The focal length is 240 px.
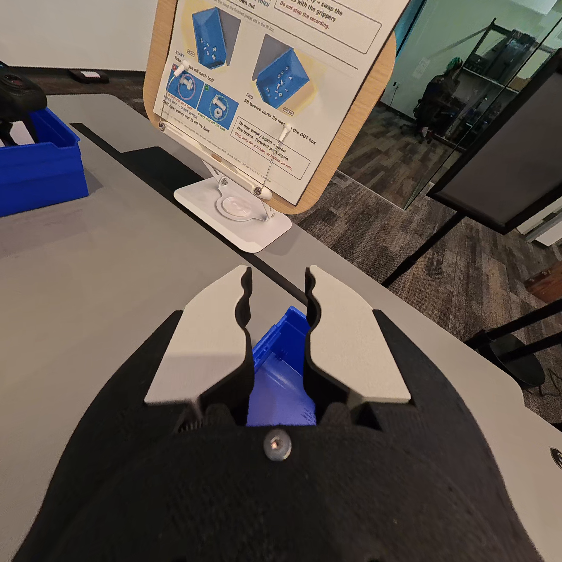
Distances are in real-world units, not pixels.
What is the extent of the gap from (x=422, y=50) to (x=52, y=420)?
6931 millimetres

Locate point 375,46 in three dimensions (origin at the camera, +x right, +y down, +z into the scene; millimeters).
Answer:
(102, -253, 255)

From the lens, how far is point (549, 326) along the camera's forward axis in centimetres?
191.6

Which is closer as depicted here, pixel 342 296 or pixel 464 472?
pixel 464 472

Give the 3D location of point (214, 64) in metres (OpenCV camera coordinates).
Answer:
(-0.092, -0.300, 0.328)

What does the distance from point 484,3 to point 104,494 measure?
22.476ft

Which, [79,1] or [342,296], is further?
[79,1]

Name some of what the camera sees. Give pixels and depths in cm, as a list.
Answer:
- grey table (91, 289): 32.6 cm
- instruction board (258, 91): 31.6 cm

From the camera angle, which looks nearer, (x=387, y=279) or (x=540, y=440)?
(x=540, y=440)

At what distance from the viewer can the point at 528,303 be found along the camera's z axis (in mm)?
2044

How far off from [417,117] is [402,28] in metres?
1.754

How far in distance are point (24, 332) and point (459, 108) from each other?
238.71 inches

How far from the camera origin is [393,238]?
2061 mm

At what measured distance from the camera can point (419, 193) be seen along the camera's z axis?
291.9 centimetres

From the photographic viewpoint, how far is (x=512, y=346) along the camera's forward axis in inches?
59.64

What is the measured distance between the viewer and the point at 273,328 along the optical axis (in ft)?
0.840

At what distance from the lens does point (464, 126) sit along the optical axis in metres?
4.236

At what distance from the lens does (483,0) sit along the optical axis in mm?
3862
